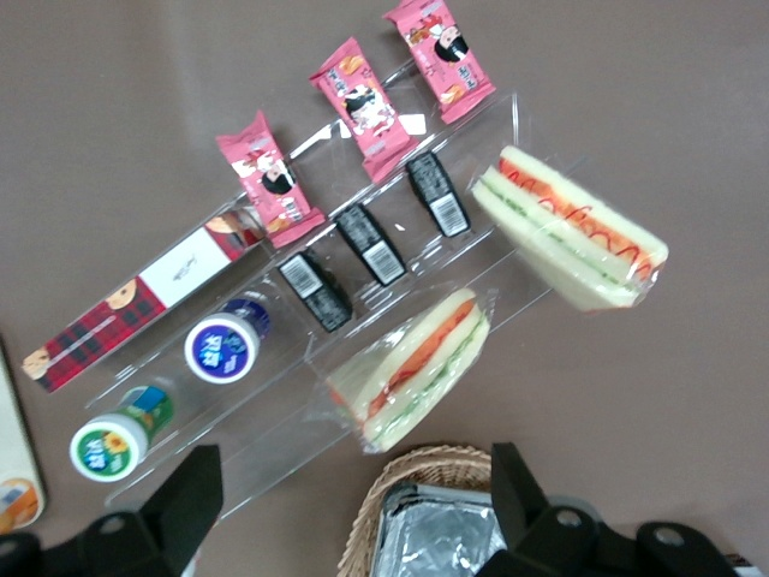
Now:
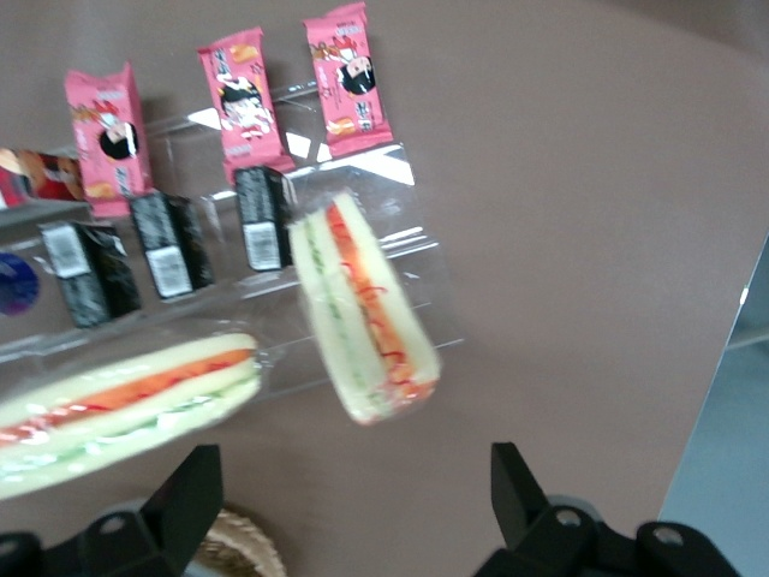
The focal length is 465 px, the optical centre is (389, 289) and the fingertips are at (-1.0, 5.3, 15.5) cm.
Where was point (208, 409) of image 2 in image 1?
[469, 351]
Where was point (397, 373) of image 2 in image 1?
[637, 262]
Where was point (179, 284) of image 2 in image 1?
[394, 269]
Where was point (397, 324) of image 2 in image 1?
[617, 228]
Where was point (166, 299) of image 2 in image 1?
[387, 286]
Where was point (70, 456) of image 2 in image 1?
[411, 410]
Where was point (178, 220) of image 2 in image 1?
[373, 220]
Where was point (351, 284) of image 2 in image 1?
[557, 213]
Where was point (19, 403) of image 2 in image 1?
[371, 383]
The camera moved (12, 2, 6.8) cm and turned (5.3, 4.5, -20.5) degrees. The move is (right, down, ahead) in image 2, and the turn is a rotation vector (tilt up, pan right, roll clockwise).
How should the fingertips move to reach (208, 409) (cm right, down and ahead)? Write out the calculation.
Same point in image 1: (469, 351)
Lens distortion: small
Without the rotation = (469, 351) rotated by (-5.3, -4.5, 20.5) degrees = (399, 412)
Disparity in x = 399 - 208 = 191 px
Pixels from centre = 399 - 389 = 10 px
Depth = (focal length * move right - pixels from centre * move ahead) / disparity = (465 * 12 - 10 * 6.8) / 191 = (5580 - 68) / 191 = 5512 / 191 = 28.9 cm
Right of the camera = (x - centre x) * depth / focal length = (208 - 389) * 28.9 / 465 = -11.2 cm
Down from the camera = (y - centre y) * depth / focal length = (409 - 289) * 28.9 / 465 = 7.5 cm
Offset = (right, down, depth) - fingertips = (-11.2, 7.5, 28.9) - (-1.0, 5.3, 15.5) = (-10.2, 2.2, 13.4) cm
Between the fingers? no
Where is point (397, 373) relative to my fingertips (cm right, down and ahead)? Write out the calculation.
Same point in image 1: (637, 262)
Lens distortion: small
Without the rotation = (637, 262) rotated by (-5.3, -4.5, 20.5) degrees = (581, 384)
Disparity in x = 581 - 397 = 184 px
Pixels from centre = 581 - 389 = 192 px
Depth = (focal length * move right - pixels from centre * move ahead) / disparity = (465 * 12 - 192 * 6.8) / 184 = (5580 - 1305.6) / 184 = 4274.4 / 184 = 23.2 cm
Right of the camera = (x - centre x) * depth / focal length = (397 - 389) * 23.2 / 465 = 0.4 cm
Down from the camera = (y - centre y) * depth / focal length = (373 - 289) * 23.2 / 465 = 4.2 cm
Offset = (right, down, depth) - fingertips = (0.4, 4.2, 23.2) - (-1.0, 5.3, 15.5) = (1.4, -1.1, 7.7) cm
Between the fingers? no
